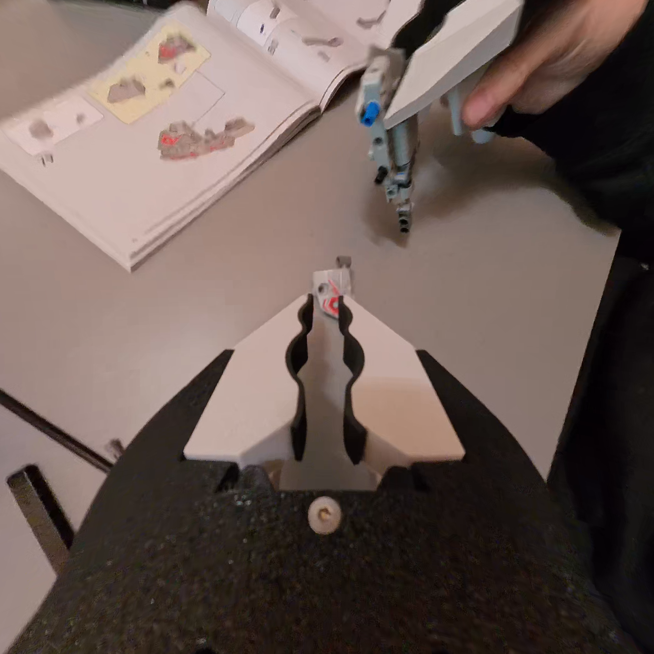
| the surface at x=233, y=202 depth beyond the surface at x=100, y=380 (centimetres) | 4.3 |
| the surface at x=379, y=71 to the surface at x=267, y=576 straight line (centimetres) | 16.6 |
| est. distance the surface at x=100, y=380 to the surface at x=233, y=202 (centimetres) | 13.9 |
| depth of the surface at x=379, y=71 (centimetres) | 11.5 |
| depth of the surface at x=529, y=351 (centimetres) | 20.7 |
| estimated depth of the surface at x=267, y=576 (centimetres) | 4.3 |
